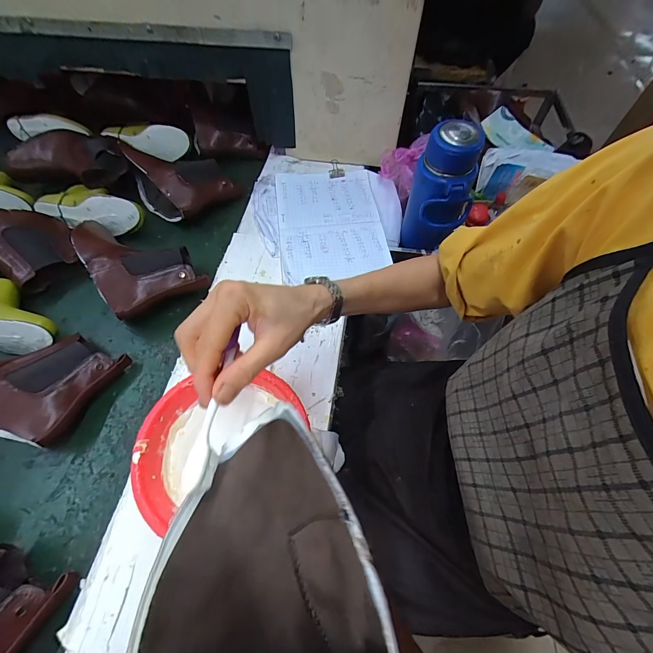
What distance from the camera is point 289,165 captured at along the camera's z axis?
72.9 cm

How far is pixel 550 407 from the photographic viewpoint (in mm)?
212

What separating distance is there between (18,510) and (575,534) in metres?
0.615

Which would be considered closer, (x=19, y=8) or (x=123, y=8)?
(x=123, y=8)

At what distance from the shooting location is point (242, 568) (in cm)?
19.5

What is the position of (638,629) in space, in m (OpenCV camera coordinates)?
(0.156, 0.151, 0.155)

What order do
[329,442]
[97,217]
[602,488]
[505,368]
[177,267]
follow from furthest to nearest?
1. [97,217]
2. [177,267]
3. [329,442]
4. [505,368]
5. [602,488]

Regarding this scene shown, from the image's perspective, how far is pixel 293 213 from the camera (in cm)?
63.3

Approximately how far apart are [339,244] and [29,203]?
660 millimetres

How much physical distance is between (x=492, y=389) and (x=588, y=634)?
0.502ft

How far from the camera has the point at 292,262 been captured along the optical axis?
0.567 m

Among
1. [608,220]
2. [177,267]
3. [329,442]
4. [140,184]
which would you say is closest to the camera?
[608,220]

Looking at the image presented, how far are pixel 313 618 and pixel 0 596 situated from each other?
372mm

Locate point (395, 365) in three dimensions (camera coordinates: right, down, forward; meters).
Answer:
(0.126, 0.072, 0.565)

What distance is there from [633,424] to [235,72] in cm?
78.7

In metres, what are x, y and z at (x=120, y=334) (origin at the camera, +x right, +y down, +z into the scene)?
(-0.353, 0.014, 0.533)

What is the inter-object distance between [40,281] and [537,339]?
777 millimetres

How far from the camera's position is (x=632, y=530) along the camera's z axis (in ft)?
0.490

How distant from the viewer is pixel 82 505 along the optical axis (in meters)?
0.413

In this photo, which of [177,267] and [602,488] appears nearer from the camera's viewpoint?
[602,488]

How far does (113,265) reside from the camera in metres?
0.502

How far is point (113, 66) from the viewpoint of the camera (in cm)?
63.6

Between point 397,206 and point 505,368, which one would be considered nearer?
point 505,368
